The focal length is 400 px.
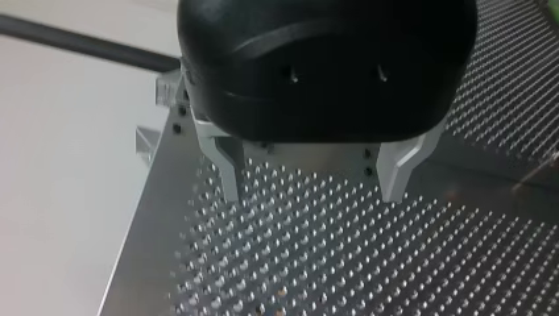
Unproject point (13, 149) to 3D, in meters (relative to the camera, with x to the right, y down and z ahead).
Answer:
(-0.277, -0.022, 0.412)

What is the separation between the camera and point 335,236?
17.20 inches

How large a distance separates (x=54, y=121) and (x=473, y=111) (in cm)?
60.6

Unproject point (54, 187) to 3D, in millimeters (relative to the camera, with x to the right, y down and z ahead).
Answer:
(-225, 17, 395)

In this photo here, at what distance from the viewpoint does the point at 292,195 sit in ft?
1.49

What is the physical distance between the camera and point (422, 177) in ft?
1.74

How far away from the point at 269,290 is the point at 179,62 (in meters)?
0.36

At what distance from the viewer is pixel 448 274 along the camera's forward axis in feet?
1.46

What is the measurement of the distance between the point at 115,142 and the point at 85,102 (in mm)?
79

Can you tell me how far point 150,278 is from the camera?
35.7 centimetres

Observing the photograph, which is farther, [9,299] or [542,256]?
[542,256]

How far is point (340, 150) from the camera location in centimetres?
51.8

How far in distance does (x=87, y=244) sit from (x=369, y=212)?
11.75 inches

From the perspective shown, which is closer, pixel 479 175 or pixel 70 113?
pixel 70 113

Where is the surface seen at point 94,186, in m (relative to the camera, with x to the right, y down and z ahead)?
(-0.193, 0.016, 0.410)

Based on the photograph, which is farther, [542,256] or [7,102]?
[542,256]

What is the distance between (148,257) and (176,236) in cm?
3.2

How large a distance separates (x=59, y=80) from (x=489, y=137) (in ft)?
2.02

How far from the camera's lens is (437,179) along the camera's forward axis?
533 mm

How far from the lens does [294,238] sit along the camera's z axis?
0.42m

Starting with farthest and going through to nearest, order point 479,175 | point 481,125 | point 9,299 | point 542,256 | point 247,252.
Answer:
1. point 481,125
2. point 479,175
3. point 542,256
4. point 247,252
5. point 9,299

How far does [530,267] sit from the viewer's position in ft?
1.59

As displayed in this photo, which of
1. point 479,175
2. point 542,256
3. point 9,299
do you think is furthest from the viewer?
point 479,175
